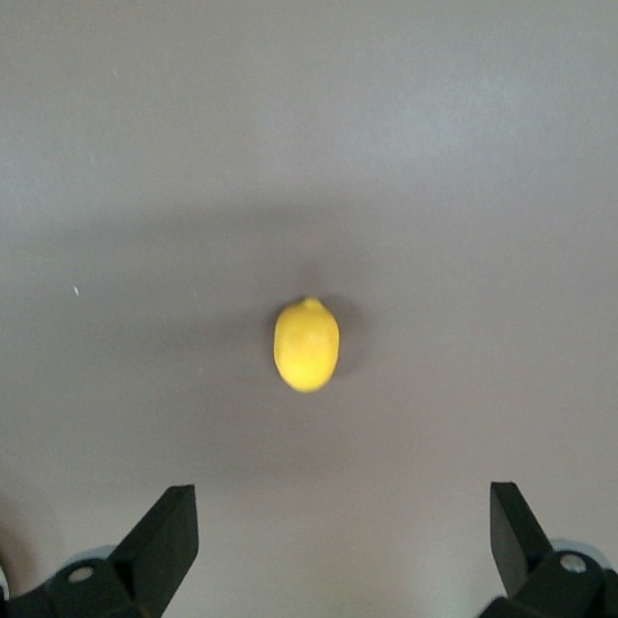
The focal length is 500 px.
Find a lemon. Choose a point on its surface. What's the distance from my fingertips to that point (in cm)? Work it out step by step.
Where the fingertips would meet: pixel (343, 492), depth ≈ 16.4 cm
Lemon: pixel (305, 337), depth ≈ 46.2 cm
Forward = object depth - fingertip depth = 46.2 - 16.4 = 29.8 cm
Right of the fingertips ≈ -5.5 cm
Down from the fingertips ≈ -3.5 cm
Total distance = √(forward² + right² + down²) = √(29.8² + (-5.5)² + (-3.5)²) = 30.5 cm
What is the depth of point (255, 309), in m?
0.515
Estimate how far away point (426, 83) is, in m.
0.460
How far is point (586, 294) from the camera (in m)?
0.521
